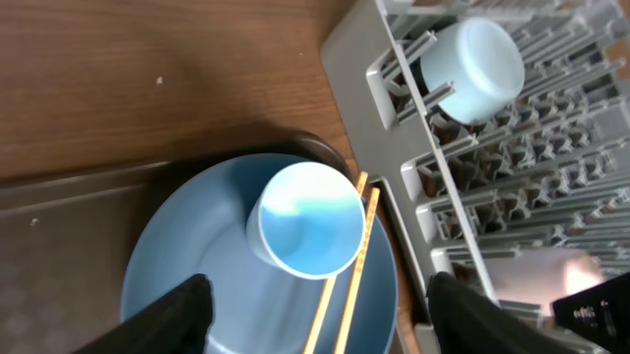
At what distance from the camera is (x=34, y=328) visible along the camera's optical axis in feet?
0.678

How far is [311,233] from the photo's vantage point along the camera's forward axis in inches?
10.69

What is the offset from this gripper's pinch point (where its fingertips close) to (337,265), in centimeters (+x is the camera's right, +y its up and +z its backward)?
(1.4, -2.5, -11.5)

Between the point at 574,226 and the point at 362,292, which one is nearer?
the point at 362,292

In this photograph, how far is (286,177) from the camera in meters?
0.219

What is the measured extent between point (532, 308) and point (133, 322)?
1.038 ft

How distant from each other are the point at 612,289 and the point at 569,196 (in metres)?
0.311

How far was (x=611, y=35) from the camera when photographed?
0.470 metres

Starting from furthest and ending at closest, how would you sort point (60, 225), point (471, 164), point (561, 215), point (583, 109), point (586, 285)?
point (583, 109) → point (561, 215) → point (471, 164) → point (586, 285) → point (60, 225)

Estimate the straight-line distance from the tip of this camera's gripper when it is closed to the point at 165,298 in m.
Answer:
0.040

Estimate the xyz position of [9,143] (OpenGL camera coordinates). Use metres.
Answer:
(-0.219, 0.024, -0.225)

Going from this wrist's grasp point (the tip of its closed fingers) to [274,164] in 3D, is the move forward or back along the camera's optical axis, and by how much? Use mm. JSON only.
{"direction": "forward", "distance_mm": 164}

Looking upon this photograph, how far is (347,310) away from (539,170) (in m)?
0.366

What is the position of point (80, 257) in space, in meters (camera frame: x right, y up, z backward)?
(-0.169, -0.057, -0.225)

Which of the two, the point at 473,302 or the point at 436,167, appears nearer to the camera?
the point at 473,302

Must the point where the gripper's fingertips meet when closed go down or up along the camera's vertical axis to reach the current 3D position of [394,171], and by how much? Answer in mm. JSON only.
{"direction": "up", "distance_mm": 39}

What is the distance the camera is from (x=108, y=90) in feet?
0.854

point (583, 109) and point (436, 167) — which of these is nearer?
point (436, 167)

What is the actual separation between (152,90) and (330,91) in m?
0.176

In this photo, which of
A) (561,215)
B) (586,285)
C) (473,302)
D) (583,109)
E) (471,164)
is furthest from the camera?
(583,109)

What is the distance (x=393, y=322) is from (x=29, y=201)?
0.282 m

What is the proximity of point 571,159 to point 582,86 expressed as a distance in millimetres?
112

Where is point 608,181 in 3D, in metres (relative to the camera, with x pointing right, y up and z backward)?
(0.457, -0.006, -0.496)

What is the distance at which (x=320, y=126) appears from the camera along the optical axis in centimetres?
33.6

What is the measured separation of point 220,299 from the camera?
0.251m

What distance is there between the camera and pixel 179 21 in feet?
0.985

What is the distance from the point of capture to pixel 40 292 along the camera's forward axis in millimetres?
212
